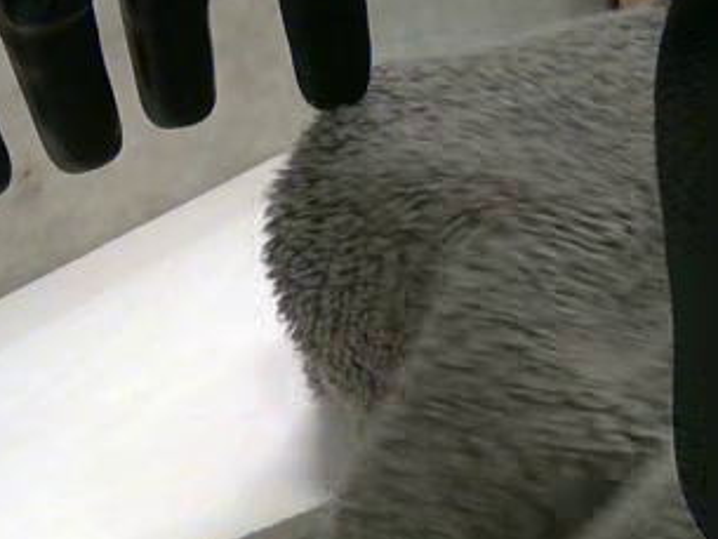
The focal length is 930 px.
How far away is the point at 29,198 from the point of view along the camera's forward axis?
746 millimetres

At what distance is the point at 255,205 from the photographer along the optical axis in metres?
0.73

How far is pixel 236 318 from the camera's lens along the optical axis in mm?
455

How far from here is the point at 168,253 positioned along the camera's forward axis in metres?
0.66

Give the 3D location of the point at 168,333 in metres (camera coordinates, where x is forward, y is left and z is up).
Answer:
(0.470, 0.098, -0.033)

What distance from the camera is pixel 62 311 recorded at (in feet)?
1.97

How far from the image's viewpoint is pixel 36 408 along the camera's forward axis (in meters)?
0.43

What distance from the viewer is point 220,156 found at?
2.914 ft

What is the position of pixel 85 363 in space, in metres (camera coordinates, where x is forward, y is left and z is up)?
(0.469, 0.140, -0.048)

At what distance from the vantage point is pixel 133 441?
1.175 feet

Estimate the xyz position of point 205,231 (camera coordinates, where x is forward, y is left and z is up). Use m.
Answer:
(0.685, 0.113, 0.027)

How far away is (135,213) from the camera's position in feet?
2.68
